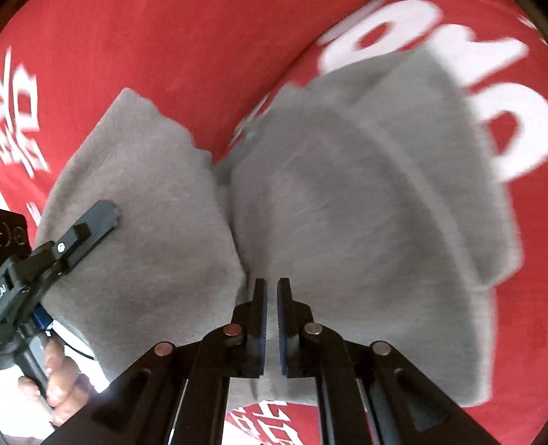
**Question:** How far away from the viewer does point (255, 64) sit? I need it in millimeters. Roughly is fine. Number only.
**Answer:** 190

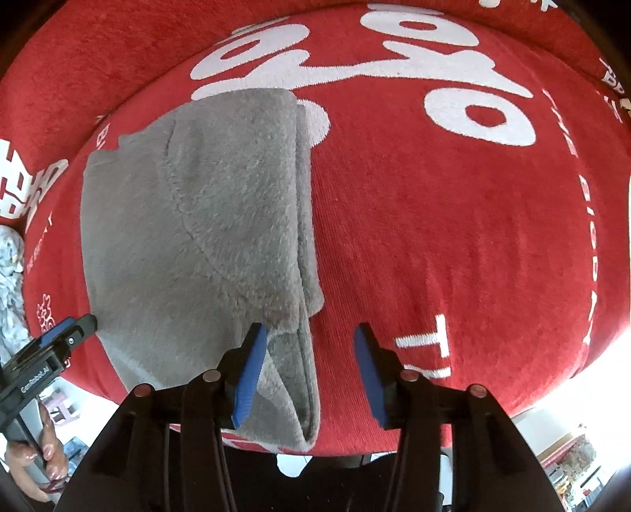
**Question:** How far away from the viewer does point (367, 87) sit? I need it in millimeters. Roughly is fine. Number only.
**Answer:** 168

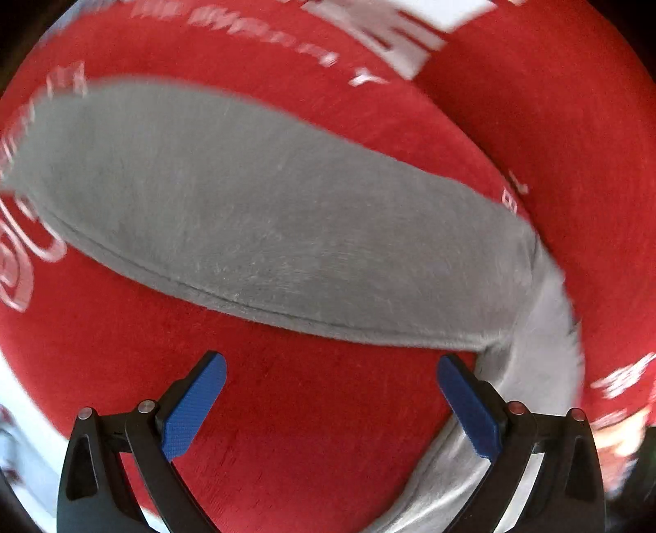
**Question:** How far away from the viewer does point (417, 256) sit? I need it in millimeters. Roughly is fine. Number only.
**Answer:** 160

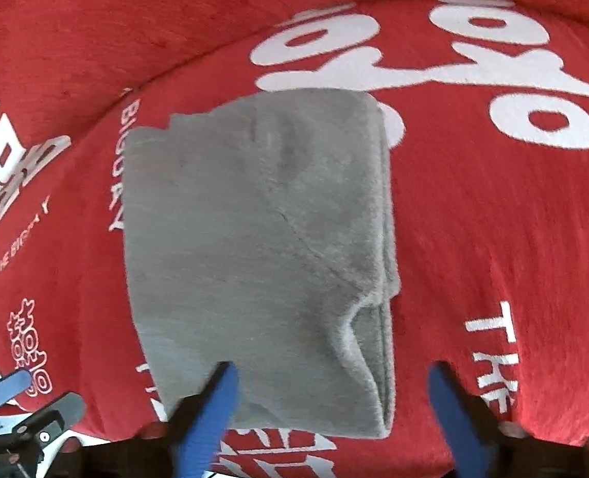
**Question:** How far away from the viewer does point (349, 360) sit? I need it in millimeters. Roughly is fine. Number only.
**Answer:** 202

